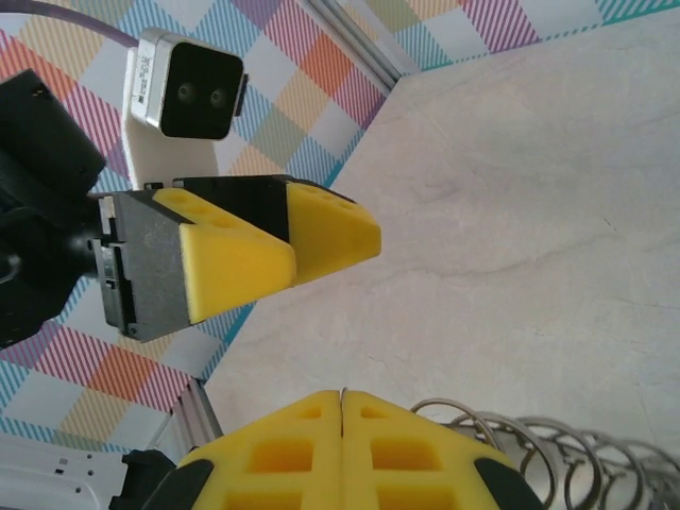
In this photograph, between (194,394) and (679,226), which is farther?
(194,394)

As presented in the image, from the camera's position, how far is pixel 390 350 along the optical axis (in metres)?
0.47

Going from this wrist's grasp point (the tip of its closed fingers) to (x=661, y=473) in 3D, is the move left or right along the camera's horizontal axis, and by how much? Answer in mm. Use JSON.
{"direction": "right", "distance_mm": 199}

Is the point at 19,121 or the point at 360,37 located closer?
the point at 19,121

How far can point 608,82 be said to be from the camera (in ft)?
1.44

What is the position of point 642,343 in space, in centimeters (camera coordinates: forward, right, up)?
(29.6, 22.0, -6.3)

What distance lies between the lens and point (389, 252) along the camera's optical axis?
0.56m

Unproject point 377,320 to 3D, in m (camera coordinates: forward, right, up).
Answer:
(0.512, 0.052, -0.078)

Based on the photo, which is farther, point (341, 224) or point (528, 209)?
point (528, 209)

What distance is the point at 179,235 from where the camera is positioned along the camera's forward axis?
0.14 m

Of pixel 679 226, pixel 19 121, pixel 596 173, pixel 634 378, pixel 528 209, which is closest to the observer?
pixel 19 121

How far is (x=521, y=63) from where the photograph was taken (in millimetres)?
565

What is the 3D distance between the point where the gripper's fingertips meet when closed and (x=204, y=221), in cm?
8.5

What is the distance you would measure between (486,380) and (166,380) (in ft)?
2.09

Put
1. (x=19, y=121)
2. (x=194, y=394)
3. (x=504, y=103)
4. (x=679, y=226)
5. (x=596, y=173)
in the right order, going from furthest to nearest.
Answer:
(x=194, y=394), (x=504, y=103), (x=596, y=173), (x=679, y=226), (x=19, y=121)

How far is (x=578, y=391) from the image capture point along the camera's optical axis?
0.31 meters

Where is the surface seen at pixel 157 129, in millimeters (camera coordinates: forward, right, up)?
(186, -79, 57)

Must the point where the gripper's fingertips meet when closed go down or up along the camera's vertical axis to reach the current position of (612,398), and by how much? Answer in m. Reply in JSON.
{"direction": "down", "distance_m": 0.066}

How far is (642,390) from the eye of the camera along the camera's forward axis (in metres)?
0.28

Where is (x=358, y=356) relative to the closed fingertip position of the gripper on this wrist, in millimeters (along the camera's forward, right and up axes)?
(410, 27, -85)

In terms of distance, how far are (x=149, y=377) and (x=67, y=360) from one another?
0.14m

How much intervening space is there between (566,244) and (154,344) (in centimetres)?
69.3

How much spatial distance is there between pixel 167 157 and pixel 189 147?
0.51 inches

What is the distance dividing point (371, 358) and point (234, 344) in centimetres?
35.5

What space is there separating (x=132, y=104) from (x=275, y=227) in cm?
8.9

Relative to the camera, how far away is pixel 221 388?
2.327 ft

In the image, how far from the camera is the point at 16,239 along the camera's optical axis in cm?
23.0
